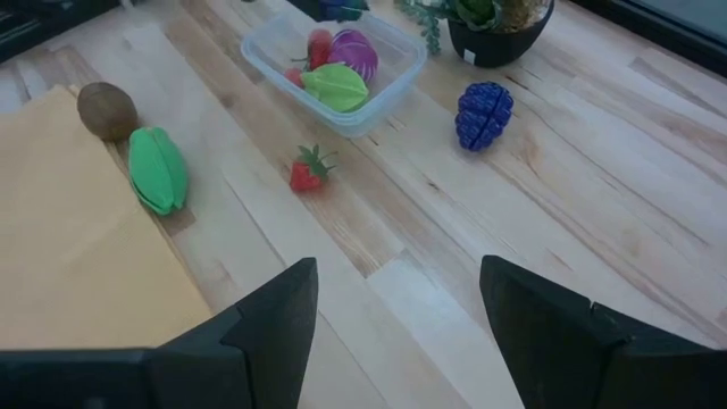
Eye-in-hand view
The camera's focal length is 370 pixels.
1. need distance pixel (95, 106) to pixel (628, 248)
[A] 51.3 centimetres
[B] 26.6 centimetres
[A] 51.3 centimetres
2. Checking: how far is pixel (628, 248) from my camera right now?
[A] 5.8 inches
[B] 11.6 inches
[B] 11.6 inches
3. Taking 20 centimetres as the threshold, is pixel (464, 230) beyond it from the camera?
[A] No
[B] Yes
[B] Yes
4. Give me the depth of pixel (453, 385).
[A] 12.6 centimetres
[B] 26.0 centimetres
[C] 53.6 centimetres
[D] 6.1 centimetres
[B] 26.0 centimetres
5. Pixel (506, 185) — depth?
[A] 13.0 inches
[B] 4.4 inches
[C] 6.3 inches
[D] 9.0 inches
[A] 13.0 inches
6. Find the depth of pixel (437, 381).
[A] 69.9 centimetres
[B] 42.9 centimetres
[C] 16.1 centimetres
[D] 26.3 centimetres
[D] 26.3 centimetres
